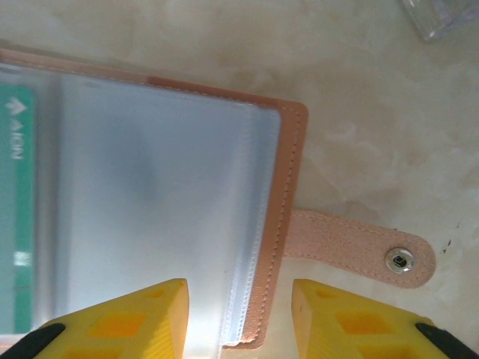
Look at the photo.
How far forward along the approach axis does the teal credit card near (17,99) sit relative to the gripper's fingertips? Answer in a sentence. In the gripper's forward direction, the gap from the tips to the teal credit card near (17,99) measures 2.1 centimeters.
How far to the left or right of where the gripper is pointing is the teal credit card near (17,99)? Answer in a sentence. The left-right offset of the teal credit card near (17,99) with respect to the end effector is 6.7 centimeters left.
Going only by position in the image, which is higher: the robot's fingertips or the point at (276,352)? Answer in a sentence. The robot's fingertips are higher in the image.
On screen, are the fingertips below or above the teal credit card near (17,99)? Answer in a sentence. In the camera image, the fingertips are below the teal credit card near (17,99).
